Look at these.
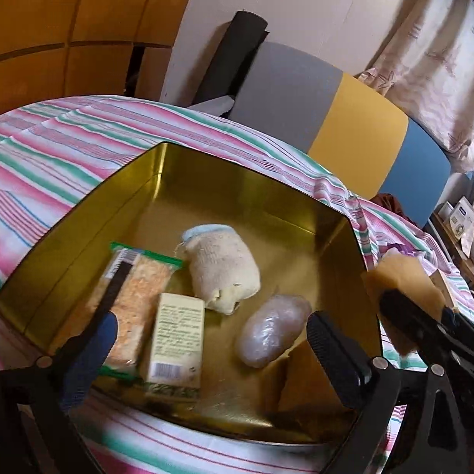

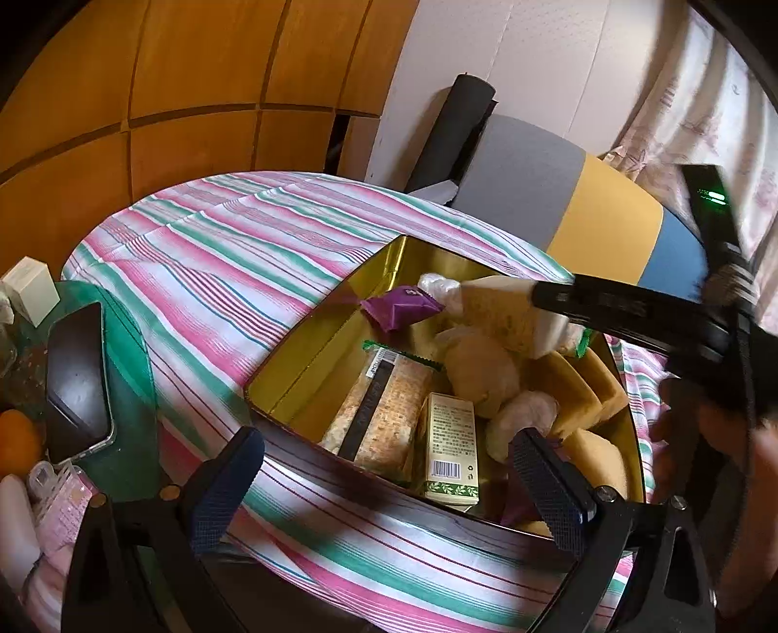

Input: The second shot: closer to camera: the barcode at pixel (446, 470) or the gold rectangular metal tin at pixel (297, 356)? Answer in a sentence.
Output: Looking at the barcode at pixel (446, 470) and the gold rectangular metal tin at pixel (297, 356), what sits nearer the lens is the barcode.
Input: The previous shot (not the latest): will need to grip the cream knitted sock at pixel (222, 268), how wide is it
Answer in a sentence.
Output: To grasp the cream knitted sock at pixel (222, 268), the gripper must open about 54mm.
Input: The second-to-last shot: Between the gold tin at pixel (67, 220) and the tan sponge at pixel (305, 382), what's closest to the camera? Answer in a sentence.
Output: Of the two, the gold tin at pixel (67, 220) and the tan sponge at pixel (305, 382), the one nearest the camera is the tan sponge.
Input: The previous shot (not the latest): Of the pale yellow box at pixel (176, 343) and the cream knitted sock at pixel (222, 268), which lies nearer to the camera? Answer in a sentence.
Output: From the camera's viewpoint, the closer of the pale yellow box at pixel (176, 343) and the cream knitted sock at pixel (222, 268) is the pale yellow box.
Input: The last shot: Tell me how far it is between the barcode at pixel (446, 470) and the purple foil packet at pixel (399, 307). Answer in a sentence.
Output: The distance separating the barcode at pixel (446, 470) and the purple foil packet at pixel (399, 307) is roughly 149mm.
